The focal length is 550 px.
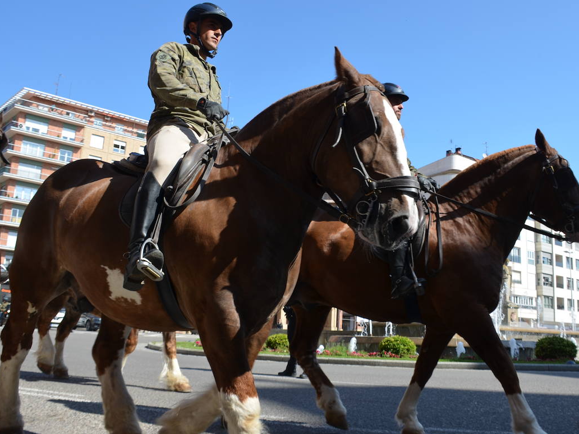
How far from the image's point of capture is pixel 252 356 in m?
3.67

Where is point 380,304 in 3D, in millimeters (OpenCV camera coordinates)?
(867, 838, 5254)

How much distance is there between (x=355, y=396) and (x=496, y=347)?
3872mm

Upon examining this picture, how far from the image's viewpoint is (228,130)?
3.86m

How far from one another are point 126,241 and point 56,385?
5104 mm

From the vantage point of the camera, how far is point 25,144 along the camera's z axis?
7430 centimetres

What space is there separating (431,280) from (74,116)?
8071cm

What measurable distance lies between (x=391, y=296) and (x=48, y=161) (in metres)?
77.5

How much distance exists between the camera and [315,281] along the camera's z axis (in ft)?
19.0

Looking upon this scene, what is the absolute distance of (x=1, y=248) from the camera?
69.3 meters

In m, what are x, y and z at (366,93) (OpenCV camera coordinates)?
(0.43, -0.69, 3.07)

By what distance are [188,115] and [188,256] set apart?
1.45 meters

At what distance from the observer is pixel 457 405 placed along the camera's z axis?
6815 millimetres

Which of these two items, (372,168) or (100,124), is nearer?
(372,168)

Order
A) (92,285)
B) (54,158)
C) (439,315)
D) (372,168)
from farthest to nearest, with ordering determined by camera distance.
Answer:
(54,158) → (439,315) → (92,285) → (372,168)

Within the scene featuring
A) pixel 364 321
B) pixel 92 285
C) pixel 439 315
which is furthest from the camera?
pixel 364 321

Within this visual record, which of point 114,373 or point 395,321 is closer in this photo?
point 114,373

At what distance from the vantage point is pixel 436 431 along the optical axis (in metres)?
5.08

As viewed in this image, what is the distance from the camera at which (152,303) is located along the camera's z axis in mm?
3475

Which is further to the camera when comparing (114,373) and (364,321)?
(364,321)

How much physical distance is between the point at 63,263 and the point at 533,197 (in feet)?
14.7

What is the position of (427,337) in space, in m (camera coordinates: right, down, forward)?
(1.32, 1.16, 5.24)

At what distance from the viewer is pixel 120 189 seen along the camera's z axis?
3.96 m
